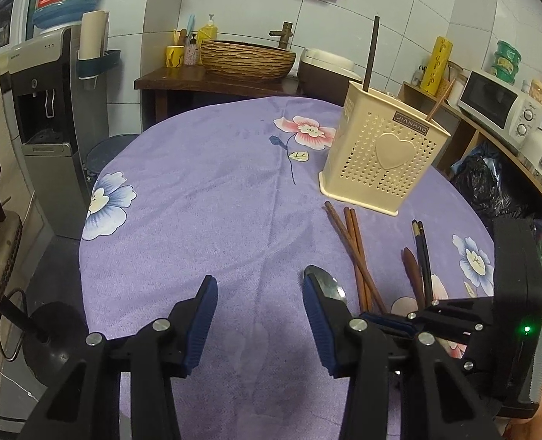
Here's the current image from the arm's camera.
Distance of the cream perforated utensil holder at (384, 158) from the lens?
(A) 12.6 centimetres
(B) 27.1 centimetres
B
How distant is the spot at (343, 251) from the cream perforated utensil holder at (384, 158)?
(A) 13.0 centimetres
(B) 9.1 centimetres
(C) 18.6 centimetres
A
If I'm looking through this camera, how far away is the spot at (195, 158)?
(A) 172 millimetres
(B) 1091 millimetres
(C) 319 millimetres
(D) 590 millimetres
C
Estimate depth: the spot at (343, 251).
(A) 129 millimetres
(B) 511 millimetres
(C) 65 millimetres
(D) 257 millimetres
D
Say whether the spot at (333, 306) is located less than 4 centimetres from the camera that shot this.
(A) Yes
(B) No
B
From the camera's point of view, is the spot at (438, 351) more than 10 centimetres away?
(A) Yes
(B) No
B
